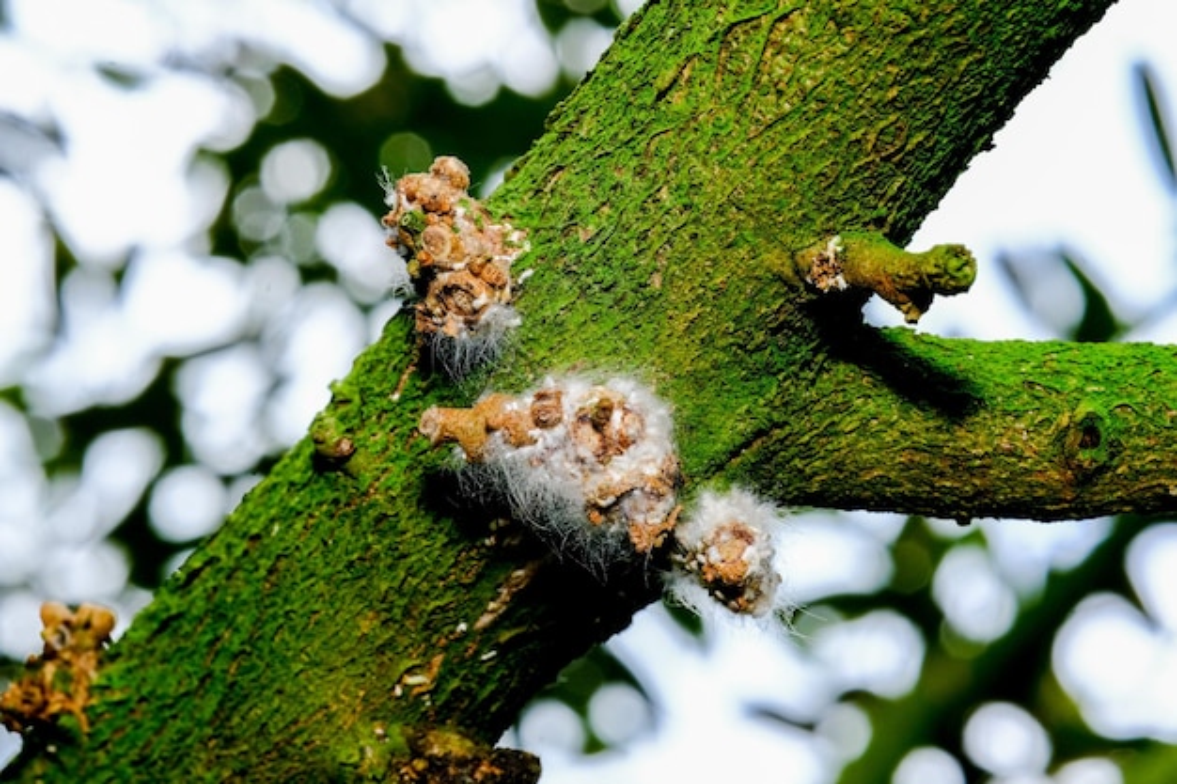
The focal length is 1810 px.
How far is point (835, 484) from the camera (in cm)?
28.7
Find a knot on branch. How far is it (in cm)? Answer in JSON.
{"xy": [888, 269], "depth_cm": 25.5}
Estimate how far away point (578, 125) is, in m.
0.280
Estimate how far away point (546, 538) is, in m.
0.285
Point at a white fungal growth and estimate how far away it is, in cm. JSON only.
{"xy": [574, 465], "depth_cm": 27.5}
